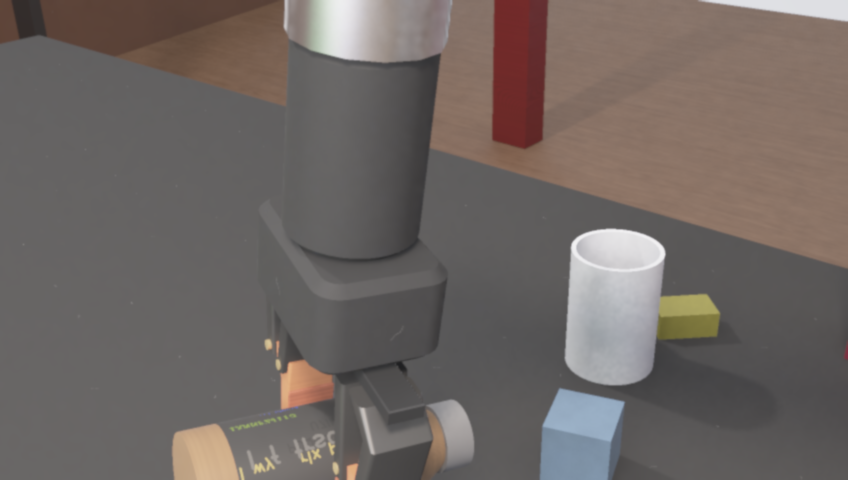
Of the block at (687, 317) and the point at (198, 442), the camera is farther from the block at (687, 317).
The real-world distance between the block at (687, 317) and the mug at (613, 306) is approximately 104 millimeters.
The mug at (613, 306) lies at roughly 660 millimeters from the camera.
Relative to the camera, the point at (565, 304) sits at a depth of 791 millimeters.
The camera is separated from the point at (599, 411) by 592 millimeters.
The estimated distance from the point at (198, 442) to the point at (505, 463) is 292 millimeters.
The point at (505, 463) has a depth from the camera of 613 millimeters.
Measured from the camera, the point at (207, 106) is 1271 millimeters away.
